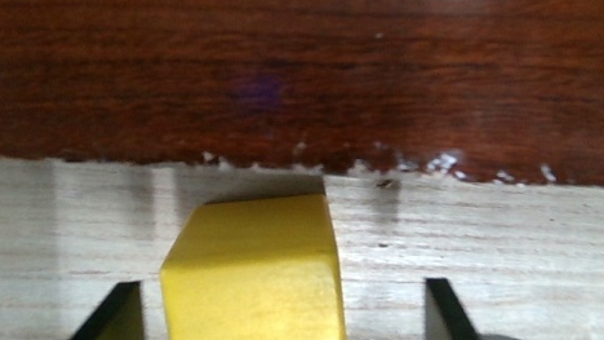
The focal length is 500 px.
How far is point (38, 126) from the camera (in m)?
0.088
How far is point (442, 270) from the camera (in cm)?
18.6
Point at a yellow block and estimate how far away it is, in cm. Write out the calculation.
Position in the image: (252, 290)
Edge pixels: (167, 316), (341, 298)
Size in the image = √((341 − 167)² + (316 − 298)²) = 175 px
Real size ≈ 4.7 cm
Depth = focal length × real size ÷ size in the image = 500 × 4.7 ÷ 175 = 13.4 cm
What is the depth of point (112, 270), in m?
0.181
